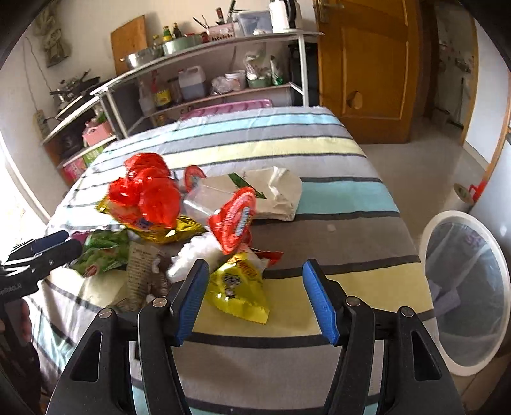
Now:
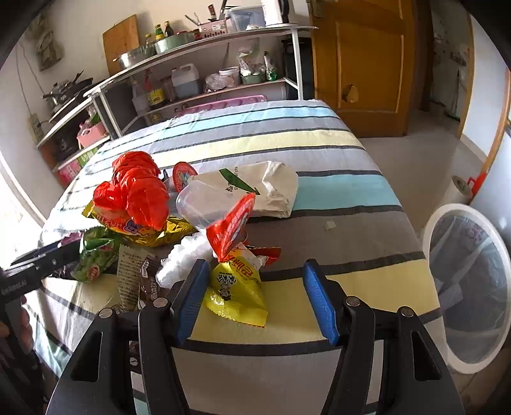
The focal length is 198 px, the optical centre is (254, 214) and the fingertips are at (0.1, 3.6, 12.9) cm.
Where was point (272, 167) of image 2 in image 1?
[278, 173]
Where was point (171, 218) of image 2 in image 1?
[181, 217]
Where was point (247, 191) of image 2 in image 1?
[254, 195]
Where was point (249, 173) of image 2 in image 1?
[256, 178]
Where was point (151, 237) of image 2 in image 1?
[161, 235]
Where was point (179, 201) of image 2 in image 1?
[187, 203]
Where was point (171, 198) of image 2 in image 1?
[182, 198]
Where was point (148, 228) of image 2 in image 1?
[158, 226]
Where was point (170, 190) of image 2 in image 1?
[181, 191]
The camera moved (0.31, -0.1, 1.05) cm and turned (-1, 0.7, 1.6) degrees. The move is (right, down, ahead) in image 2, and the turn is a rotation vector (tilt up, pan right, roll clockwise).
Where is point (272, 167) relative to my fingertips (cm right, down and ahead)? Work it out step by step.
Match in image 1: (278, 173)
Lens distortion: small
With the camera's turn undone = (278, 173) rotated by (1, -0.7, -1.6) degrees = (274, 169)
Shift in x = 274 - 272 = 2 px, too small to triangulate
Estimated depth: about 15.7 cm
Right of the camera = (x - centre x) * depth / focal length = (272 - 254) * 15.7 / 198 = 1.4 cm
Down from the camera = (y - centre y) * depth / focal length = (167 - 214) * 15.7 / 198 = -3.7 cm
Offset = (right, down, depth) - fingertips = (1.4, -3.7, 15.7) - (0.1, 3.6, 12.9) = (1.3, -7.3, 2.8) cm
Between the fingers? no
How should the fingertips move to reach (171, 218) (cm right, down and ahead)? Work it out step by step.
Match in image 1: (181, 217)
Lens distortion: small
With the camera's turn undone = (181, 217) rotated by (1, -0.7, -1.6) degrees = (178, 216)
Shift in x = 178 - 171 = 7 px, too small to triangulate
Estimated depth: about 14.9 cm
Right of the camera: about -6.7 cm
Down from the camera: about 0.3 cm
Offset = (right, down, depth) - fingertips = (-6.7, 0.3, 14.9) - (0.1, 3.6, 12.9) = (-6.8, -3.3, 2.0) cm
Between the fingers? no
